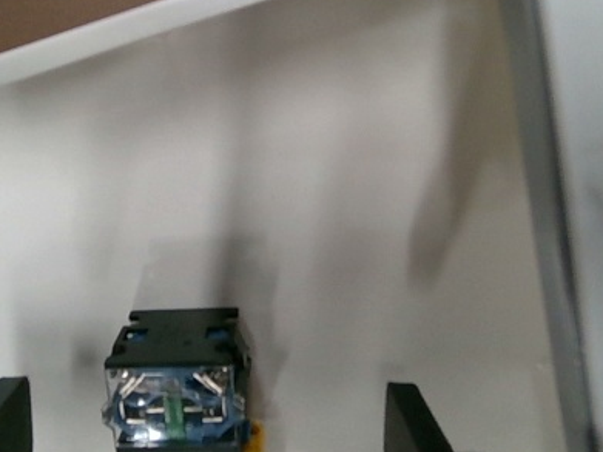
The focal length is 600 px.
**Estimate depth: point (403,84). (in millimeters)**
151 millimeters.

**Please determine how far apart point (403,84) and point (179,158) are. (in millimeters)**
62 millimeters.

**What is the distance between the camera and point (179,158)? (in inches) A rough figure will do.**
6 inches.

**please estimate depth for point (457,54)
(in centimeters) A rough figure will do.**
15 centimeters.

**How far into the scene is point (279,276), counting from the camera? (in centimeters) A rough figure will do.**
18 centimeters.

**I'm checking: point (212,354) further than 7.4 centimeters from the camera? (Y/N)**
Y.

